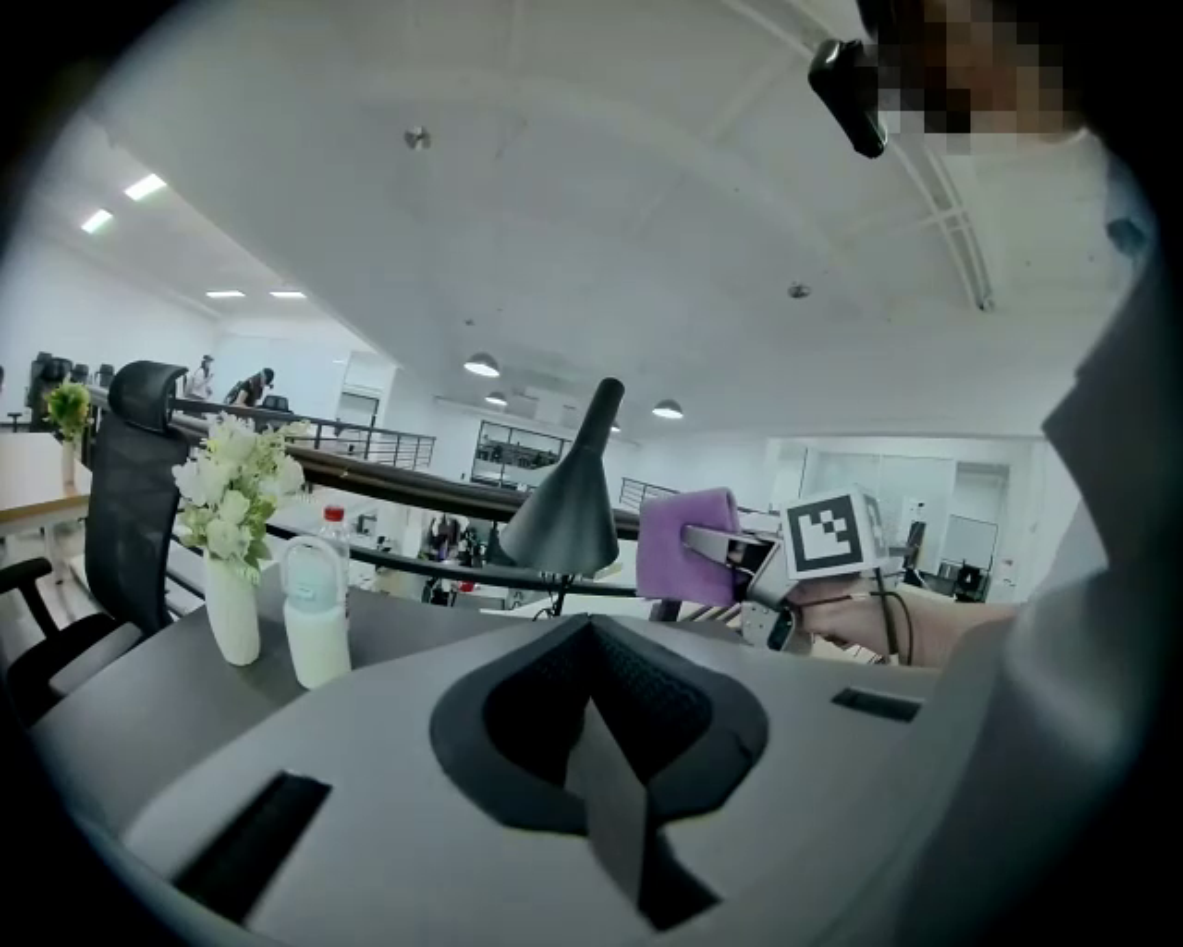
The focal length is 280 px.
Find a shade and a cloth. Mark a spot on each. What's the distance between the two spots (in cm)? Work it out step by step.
Shade: at (566, 511), depth ≈ 30.7 cm
Cloth: at (664, 555), depth ≈ 32.2 cm
Gap in the image plane ≈ 12.9 cm
Depth gap = 32.2 − 30.7 = 1.5 cm
Distance = √(gap in the image plane² + depth gap²) = √(12.9² + 1.5²) = 13.0 cm
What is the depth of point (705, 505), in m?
0.30
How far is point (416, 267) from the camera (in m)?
2.50
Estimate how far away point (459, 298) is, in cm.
327.9
